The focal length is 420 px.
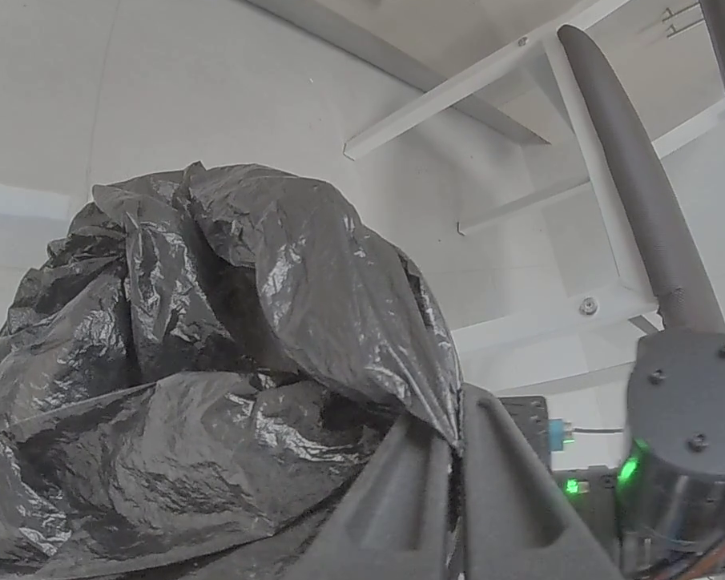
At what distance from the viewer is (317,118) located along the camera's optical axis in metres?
0.659

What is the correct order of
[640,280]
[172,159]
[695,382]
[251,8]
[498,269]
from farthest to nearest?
[498,269] > [251,8] > [172,159] > [640,280] > [695,382]

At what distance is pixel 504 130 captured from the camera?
1.156 m

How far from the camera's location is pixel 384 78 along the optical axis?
2.673 feet

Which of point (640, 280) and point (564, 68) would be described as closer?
point (640, 280)

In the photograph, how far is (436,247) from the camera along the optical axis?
0.817 meters

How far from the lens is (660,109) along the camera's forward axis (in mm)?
945

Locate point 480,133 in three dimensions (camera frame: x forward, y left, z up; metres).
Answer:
(1.089, -0.331, 0.441)

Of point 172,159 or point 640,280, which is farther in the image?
point 172,159

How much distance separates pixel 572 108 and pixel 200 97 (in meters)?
0.472

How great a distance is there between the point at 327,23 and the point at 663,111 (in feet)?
3.330

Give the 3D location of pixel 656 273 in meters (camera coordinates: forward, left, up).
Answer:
(0.251, -0.206, 0.002)

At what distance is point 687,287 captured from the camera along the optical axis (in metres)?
0.243

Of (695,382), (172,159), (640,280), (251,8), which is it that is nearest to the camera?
(695,382)

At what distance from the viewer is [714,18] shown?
324 mm

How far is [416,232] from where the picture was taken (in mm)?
785

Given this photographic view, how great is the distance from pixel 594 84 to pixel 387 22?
42.8 cm

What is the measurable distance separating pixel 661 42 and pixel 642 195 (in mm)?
784

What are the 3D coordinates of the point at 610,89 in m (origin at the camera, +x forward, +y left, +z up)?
(0.329, -0.246, 0.192)

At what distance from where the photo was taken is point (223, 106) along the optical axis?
0.538 meters

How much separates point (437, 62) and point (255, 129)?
0.412 m

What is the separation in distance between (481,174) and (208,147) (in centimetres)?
74.2

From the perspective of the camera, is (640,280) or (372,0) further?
(372,0)
